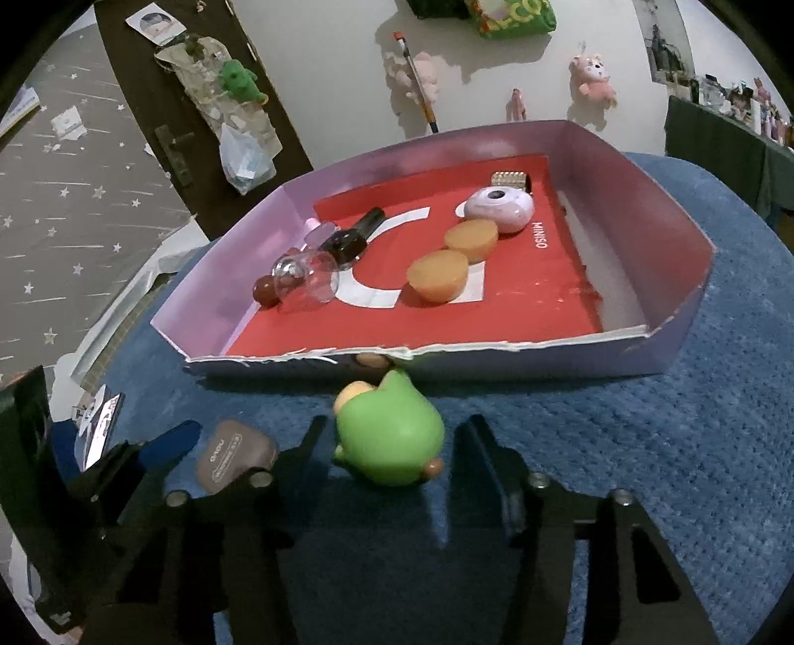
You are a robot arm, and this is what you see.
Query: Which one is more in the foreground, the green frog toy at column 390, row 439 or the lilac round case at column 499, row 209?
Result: It's the green frog toy.
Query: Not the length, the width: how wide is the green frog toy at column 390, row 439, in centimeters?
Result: Roughly 4.1 cm.
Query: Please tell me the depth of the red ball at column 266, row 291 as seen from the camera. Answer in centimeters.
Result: It's roughly 23.8 cm from the lens.
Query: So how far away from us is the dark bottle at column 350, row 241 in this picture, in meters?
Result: Roughly 0.239 m.
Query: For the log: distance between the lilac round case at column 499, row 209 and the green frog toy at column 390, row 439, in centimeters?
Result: 17.1 cm
